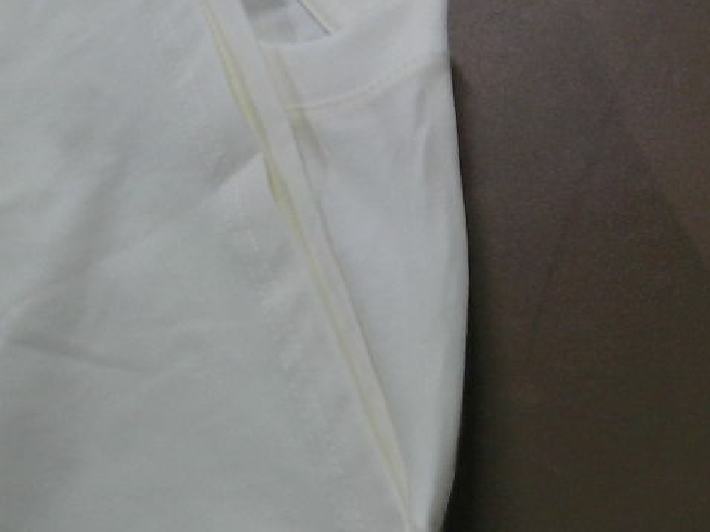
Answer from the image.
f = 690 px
- Depth of point [312, 505] from the viewer? Roughly is fine.
- ~20 centimetres
- Depth of point [180, 474] from the viewer? Roughly is fine.
- ~22 centimetres
- Depth of point [672, 378] from the viewer? Roughly is fine.
- ~19 centimetres
- Depth of point [14, 464] from the viewer? Roughly is fine.
- ~23 centimetres
- Depth of point [643, 448] from the viewer? Roughly is fine.
- ~19 centimetres
